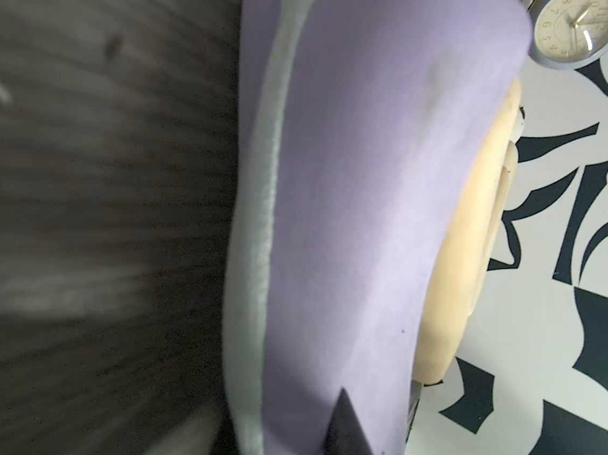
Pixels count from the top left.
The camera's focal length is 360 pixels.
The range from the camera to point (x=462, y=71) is 2.6 in.
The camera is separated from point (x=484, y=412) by 24.4 in.
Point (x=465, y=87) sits 2.7 in from the camera.
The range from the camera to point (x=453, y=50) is 2.4 in.
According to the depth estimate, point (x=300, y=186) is 2.3 in from the camera.
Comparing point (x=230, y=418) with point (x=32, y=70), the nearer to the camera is point (x=32, y=70).
